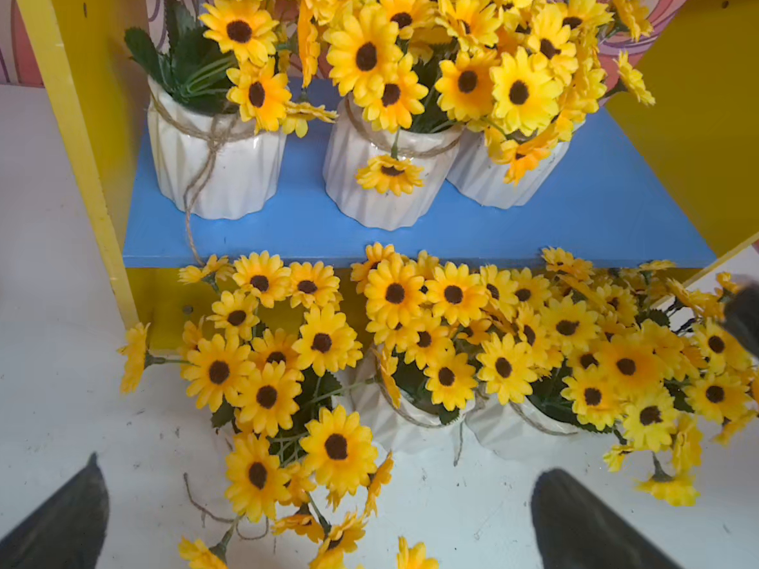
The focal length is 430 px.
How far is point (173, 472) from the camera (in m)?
0.334
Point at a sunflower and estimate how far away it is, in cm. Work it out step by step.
Pixel: (337, 445)
Edge pixels: (309, 423), (368, 474)
Size in the image = sqrt((368 - 309)^2 + (474 - 423)^2) = 78 px
True size ≈ 3.9 cm
Depth = focal length * true size / size in the image = 430 * 3.9 / 78 = 21.5 cm
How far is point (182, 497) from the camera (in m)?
0.326
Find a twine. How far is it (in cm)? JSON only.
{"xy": [221, 136], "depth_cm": 24.8}
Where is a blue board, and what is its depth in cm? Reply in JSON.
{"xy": [604, 212], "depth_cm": 38.3}
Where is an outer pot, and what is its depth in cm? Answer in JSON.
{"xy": [238, 191], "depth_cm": 28.3}
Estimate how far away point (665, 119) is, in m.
0.423
